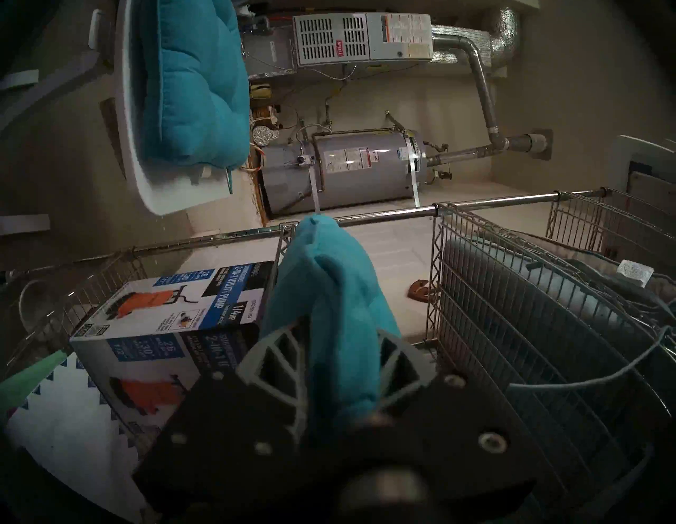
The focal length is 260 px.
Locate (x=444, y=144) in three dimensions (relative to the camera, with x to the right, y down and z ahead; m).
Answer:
(1.187, -1.206, 2.663)

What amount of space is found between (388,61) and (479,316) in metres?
1.96

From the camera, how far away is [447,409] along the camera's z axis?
2.47 inches

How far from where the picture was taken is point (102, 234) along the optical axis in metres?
1.06

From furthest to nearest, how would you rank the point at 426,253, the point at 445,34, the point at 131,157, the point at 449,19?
the point at 449,19 > the point at 445,34 > the point at 426,253 > the point at 131,157

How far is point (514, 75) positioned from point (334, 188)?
7.117ft

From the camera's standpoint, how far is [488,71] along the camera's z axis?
2.05 metres

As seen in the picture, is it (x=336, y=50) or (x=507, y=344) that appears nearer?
(x=507, y=344)

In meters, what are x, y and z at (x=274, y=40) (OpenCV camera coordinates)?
(-0.441, -1.561, 1.654)

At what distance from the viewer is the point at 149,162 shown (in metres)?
0.36

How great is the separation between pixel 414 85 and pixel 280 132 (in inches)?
56.97

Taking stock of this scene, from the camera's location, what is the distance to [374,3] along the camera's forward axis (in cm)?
182.4

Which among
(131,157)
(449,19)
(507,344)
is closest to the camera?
(131,157)

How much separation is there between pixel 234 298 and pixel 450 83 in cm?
306.7

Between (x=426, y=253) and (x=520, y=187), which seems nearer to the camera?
(x=426, y=253)

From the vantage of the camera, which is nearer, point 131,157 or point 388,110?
point 131,157

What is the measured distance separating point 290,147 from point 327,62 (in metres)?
0.69

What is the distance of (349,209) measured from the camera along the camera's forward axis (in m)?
2.36

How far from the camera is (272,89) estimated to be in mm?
2003

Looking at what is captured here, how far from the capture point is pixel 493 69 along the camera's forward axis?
6.885ft

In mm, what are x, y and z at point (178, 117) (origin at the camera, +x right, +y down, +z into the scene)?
(-215, -190, 318)

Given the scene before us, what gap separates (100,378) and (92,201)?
3.520ft

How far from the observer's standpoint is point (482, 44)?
1.81 metres
